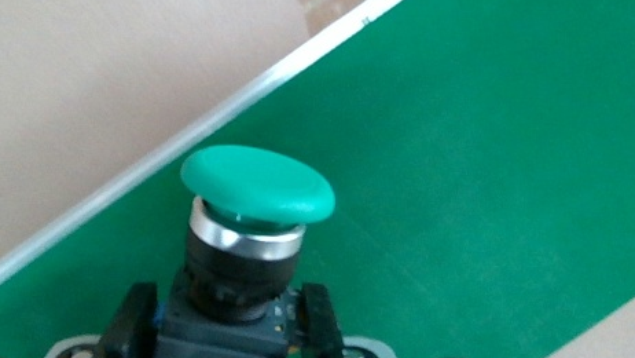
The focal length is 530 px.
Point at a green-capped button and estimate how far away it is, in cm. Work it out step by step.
Pixel: (257, 185)
Edges: (182, 169), (333, 207)
Apparent span = sqrt((333 - 182)**2 + (207 - 169)**2) = 156 px
True span ~ 3.8 cm
Depth = focal length * true span / apparent span = 530 * 3.8 / 156 = 12.9 cm
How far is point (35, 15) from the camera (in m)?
0.23
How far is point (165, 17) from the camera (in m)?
0.23
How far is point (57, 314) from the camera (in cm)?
17.8
